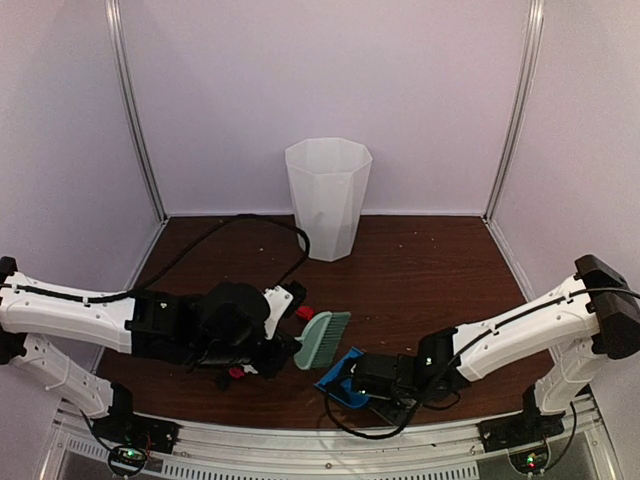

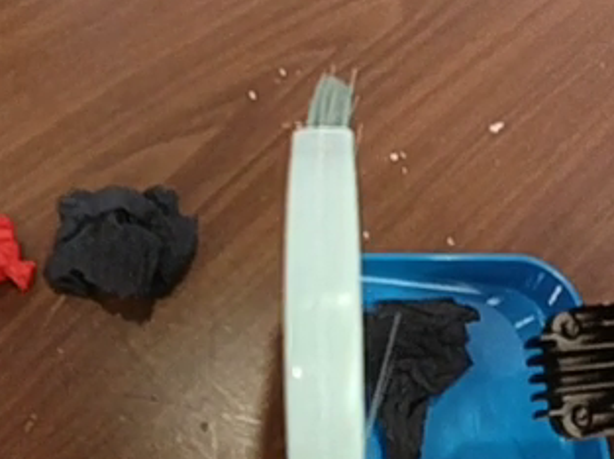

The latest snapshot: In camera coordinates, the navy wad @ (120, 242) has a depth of 24.7cm.
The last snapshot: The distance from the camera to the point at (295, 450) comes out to 8.0cm.
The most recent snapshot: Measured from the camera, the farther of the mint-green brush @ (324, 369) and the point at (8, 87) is the point at (8, 87).
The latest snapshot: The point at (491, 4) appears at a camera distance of 37.8cm.
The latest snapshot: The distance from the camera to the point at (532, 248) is 29.6cm.
